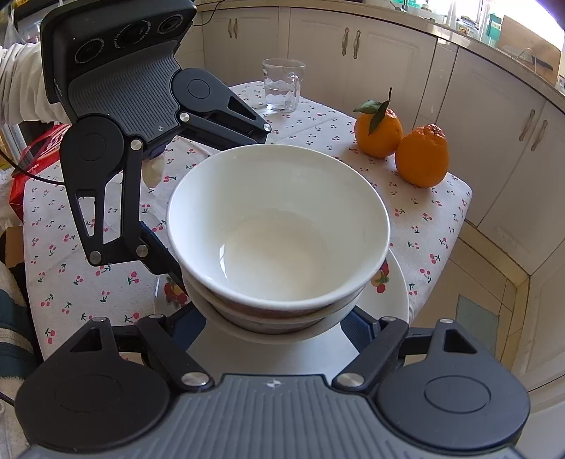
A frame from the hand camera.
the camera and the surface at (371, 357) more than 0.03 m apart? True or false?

True.

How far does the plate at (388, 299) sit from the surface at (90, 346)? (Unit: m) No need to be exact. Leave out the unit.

0.19

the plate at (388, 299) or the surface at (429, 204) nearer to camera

plate at (388, 299)

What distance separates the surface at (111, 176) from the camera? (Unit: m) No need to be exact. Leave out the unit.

0.13

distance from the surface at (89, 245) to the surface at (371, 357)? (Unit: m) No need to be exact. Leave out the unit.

0.14

